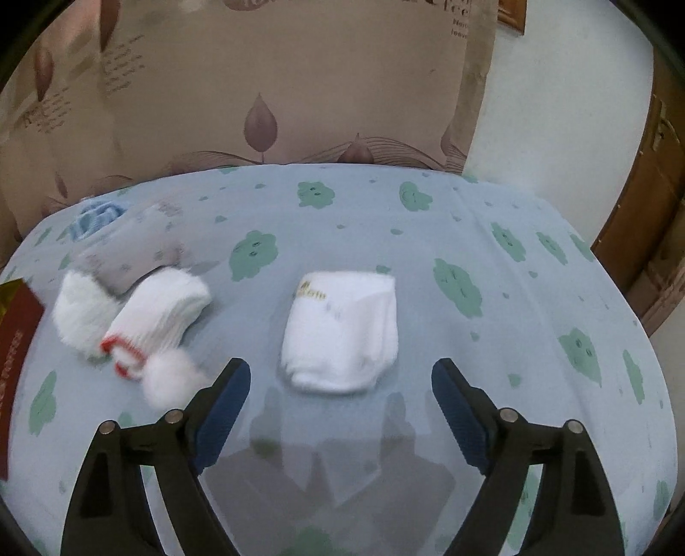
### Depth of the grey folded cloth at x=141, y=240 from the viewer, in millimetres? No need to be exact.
That's 144 millimetres.

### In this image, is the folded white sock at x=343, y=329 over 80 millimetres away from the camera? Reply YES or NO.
YES

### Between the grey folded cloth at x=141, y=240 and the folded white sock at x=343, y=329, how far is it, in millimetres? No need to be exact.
That's roughly 151 millimetres.

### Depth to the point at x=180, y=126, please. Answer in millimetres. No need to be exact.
Maybe 282 millimetres.

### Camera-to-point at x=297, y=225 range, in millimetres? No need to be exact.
254 millimetres.

